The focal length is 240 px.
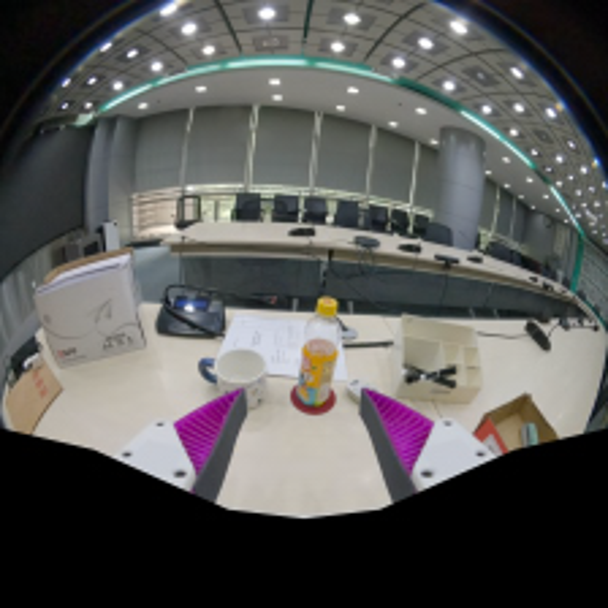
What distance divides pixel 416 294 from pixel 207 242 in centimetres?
187.9

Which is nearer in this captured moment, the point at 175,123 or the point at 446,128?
the point at 446,128

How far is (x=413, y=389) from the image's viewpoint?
0.432m

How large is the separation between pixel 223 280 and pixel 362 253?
1.166 m

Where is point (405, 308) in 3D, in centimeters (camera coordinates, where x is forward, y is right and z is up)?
(218.2, 99.3, -4.7)

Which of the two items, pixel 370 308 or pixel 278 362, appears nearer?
pixel 278 362

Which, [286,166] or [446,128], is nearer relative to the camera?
[446,128]

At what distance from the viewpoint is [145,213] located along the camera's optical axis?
3.972 m

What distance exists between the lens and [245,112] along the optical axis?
353.2cm

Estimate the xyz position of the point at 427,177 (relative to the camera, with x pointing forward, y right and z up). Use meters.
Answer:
(5.066, 3.297, 3.361)

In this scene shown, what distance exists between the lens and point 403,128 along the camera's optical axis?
389.4 centimetres

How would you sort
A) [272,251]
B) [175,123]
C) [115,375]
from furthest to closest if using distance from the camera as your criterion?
[175,123] → [272,251] → [115,375]

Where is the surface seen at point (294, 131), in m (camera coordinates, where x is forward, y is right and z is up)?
(3.995, -0.207, 3.581)

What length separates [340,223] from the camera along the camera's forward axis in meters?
4.566

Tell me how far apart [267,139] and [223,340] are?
488.7cm

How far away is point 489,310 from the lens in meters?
2.407

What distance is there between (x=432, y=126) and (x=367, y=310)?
4141 millimetres

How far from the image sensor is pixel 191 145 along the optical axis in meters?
3.597

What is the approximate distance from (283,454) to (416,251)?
1874mm

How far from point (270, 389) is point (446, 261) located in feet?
6.034

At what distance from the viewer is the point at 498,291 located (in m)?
2.262

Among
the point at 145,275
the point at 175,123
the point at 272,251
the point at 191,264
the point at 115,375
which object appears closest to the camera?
the point at 115,375

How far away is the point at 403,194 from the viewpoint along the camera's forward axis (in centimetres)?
519.4
